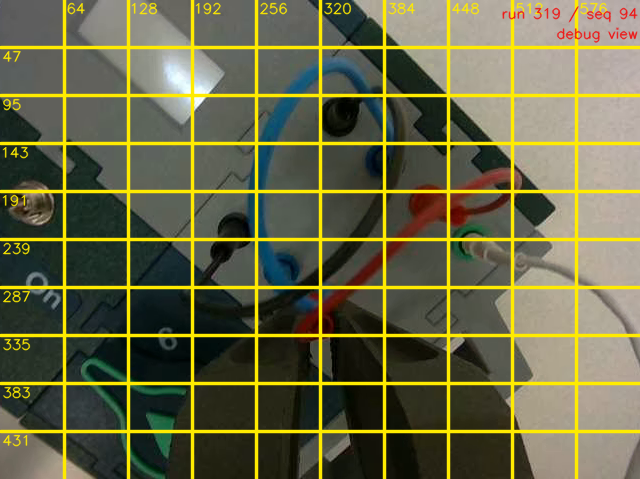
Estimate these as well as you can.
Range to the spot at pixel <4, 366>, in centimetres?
17.4 centimetres
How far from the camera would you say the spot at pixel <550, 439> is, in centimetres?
29.4 centimetres
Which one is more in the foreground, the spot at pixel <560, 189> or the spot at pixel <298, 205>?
the spot at pixel <298, 205>
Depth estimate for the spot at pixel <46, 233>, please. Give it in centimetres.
16.1 centimetres
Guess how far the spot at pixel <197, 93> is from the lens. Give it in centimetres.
15.2 centimetres
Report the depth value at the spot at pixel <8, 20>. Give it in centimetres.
14.3 centimetres
